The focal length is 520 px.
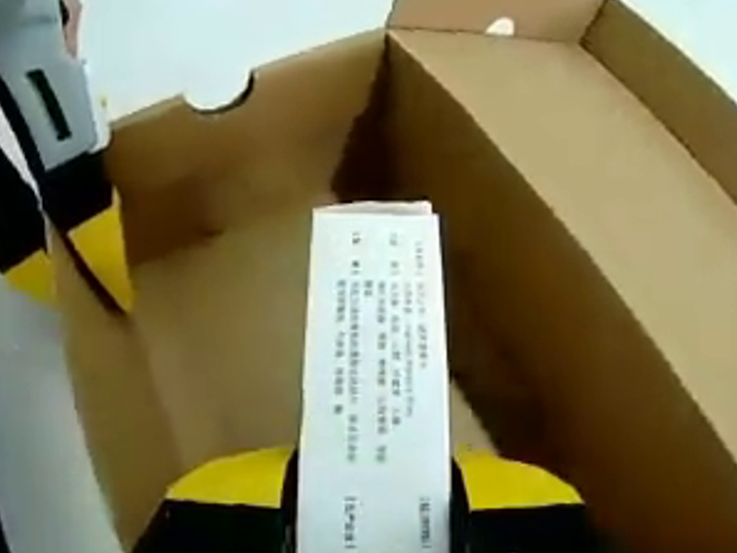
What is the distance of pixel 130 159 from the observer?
7.45 inches

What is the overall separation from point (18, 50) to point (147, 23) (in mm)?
279

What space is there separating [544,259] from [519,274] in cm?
1.8

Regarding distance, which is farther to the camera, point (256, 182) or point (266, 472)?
point (256, 182)

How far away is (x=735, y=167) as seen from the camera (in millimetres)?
221

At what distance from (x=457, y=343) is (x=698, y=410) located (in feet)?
0.379

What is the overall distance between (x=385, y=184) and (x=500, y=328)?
96 millimetres

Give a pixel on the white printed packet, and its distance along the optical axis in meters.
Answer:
(370, 460), 0.093 meters

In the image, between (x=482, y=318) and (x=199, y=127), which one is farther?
(x=482, y=318)

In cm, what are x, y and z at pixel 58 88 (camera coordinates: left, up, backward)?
(10.0, 5.9, -13.9)

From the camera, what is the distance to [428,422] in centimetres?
9.6

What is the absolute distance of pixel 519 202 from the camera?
173 mm

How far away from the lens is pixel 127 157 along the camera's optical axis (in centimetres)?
18.8

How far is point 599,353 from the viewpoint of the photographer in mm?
161

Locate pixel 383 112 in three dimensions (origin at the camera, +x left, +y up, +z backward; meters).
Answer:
(-0.007, 0.075, -0.233)

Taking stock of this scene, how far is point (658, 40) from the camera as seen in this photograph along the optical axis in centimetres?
23.9

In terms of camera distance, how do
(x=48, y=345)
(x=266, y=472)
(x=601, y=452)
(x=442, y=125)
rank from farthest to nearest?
(x=48, y=345), (x=442, y=125), (x=601, y=452), (x=266, y=472)

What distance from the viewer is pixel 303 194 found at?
0.261 meters
